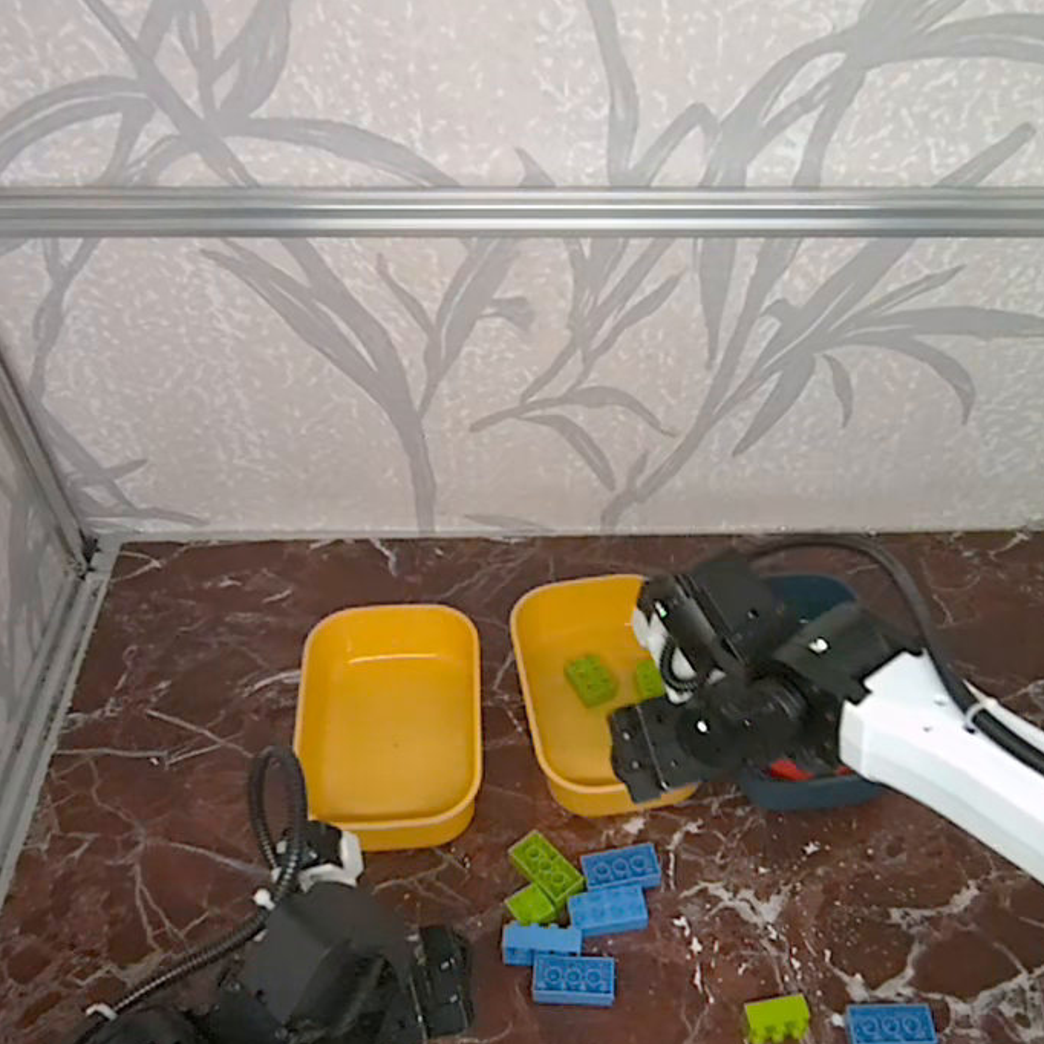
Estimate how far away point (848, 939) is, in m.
0.941
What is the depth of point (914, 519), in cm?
126.7
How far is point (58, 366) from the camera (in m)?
1.096
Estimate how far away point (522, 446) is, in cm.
118.5
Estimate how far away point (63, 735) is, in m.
1.074
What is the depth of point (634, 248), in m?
1.019
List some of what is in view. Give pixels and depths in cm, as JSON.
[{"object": "blue lego", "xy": [557, 978], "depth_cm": 90.1}, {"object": "blue lego", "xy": [603, 905], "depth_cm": 93.9}, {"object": "blue lego", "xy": [611, 868], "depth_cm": 95.5}, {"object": "green lego", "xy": [550, 876], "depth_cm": 95.3}]
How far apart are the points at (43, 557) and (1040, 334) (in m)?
1.058
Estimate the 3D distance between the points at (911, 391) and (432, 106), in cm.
54.2
